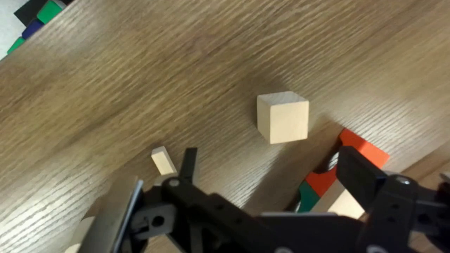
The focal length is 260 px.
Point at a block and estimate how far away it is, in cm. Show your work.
Location: (282, 106)
Opposite edges: (257, 118), (308, 116)
Span in the image = sqrt((308 - 257)^2 + (118 - 116)^2) = 51 px
Real span ≈ 3.8 cm
Depth = focal length * real span / span in the image = 260 * 3.8 / 51 = 19.4 cm
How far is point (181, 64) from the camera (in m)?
0.185
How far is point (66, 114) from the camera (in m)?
0.187
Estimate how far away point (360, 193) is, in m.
0.137
